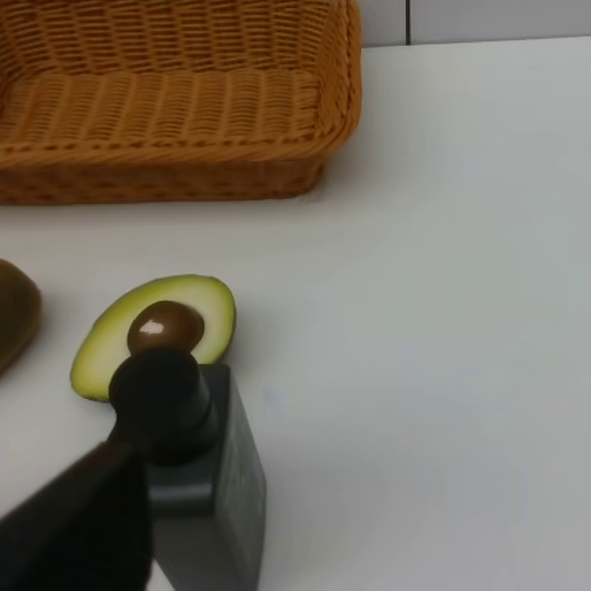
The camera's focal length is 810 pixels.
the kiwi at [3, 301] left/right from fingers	22 cm left
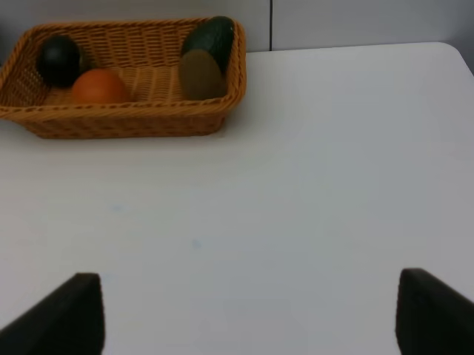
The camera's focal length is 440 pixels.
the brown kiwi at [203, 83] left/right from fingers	4 cm left
